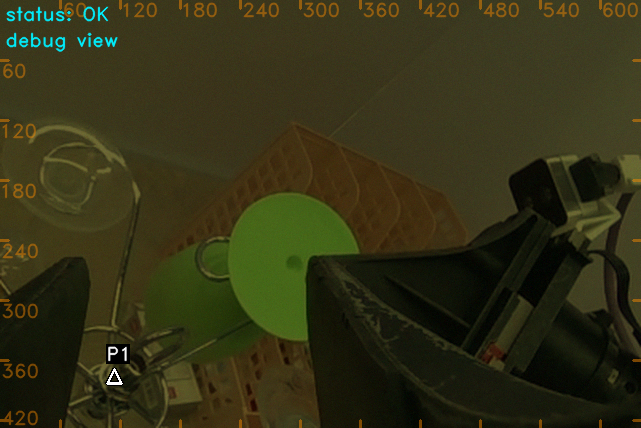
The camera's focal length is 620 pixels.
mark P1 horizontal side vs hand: Left.
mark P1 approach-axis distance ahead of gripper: 2.9 cm.
